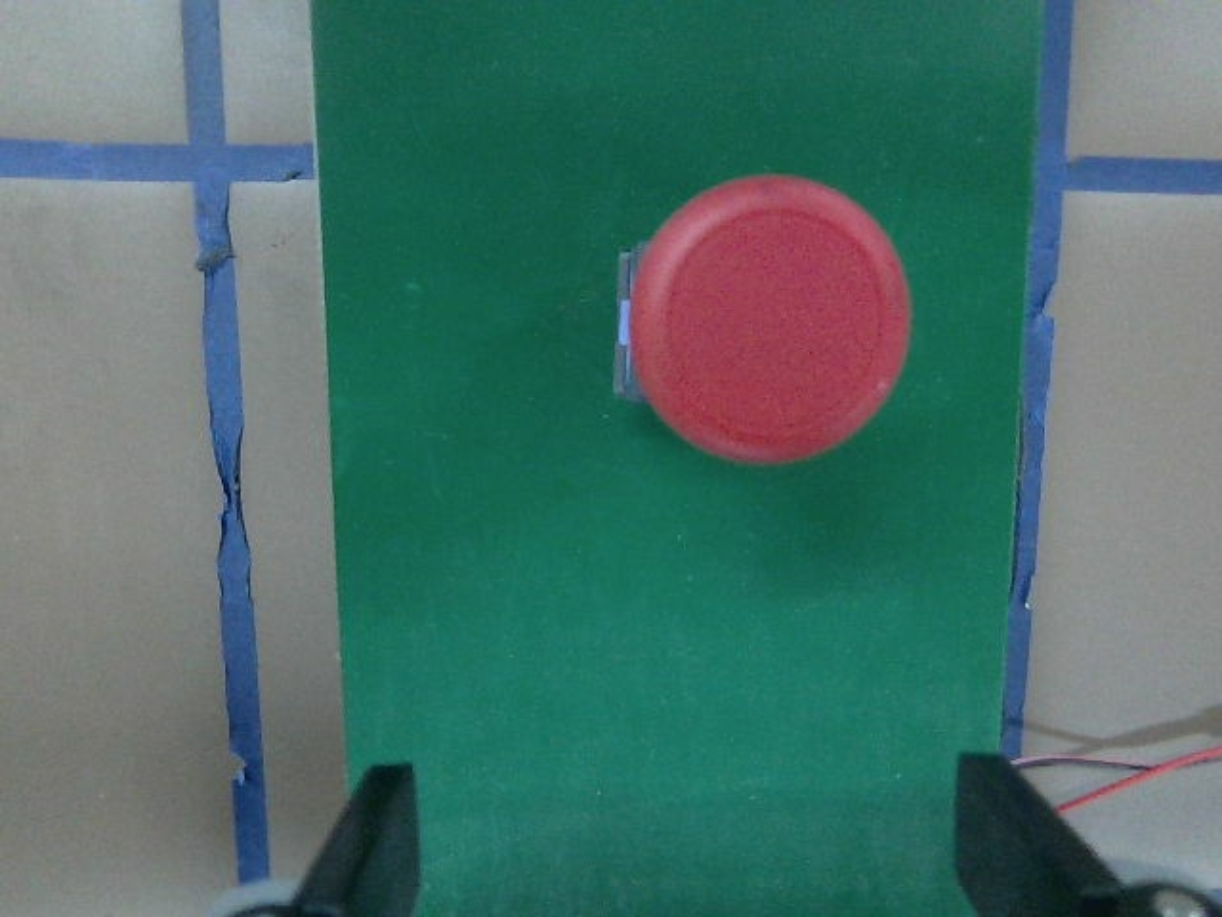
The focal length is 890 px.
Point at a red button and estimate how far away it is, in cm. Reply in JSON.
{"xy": [770, 291], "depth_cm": 15.0}
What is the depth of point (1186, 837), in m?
0.290
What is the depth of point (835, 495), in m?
0.194
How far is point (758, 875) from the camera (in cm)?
20.6
